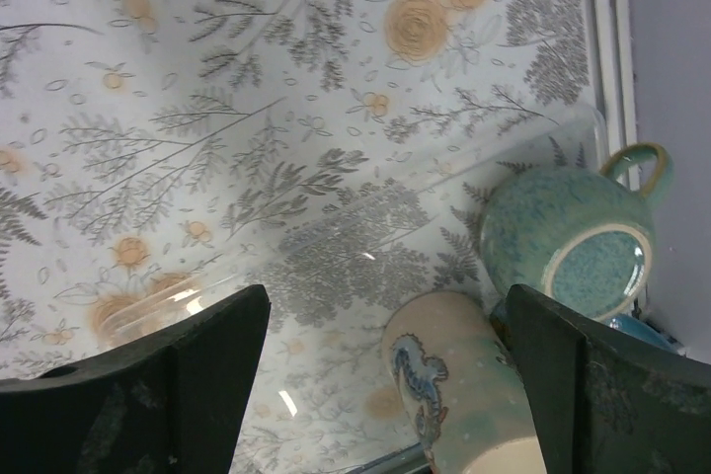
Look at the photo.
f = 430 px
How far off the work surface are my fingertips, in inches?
6.2

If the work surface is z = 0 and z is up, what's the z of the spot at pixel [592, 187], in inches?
2.8

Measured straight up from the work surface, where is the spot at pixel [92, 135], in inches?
0.0

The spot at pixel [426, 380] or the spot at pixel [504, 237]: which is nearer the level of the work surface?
spot at pixel [504, 237]

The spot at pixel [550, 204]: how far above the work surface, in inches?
2.8

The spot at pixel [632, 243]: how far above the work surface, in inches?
3.5

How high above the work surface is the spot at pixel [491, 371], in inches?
3.6

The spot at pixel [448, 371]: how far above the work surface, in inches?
3.2

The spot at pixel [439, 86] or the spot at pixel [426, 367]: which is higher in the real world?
spot at pixel [426, 367]

